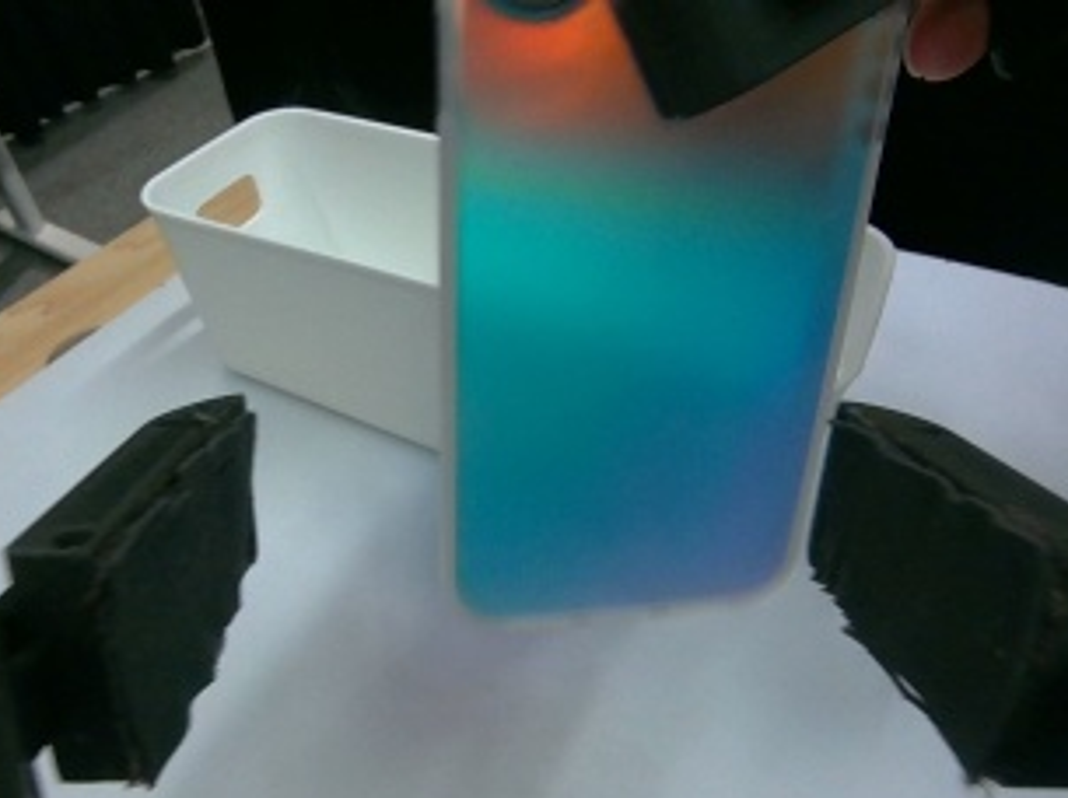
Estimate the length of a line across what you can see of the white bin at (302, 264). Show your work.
Actual size ≈ 13.4 cm
Edges: (290, 110), (290, 393)
Apparent size = 393 − 110 = 283 px
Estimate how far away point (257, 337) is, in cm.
33.1
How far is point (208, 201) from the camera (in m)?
0.344
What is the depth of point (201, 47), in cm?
242.3
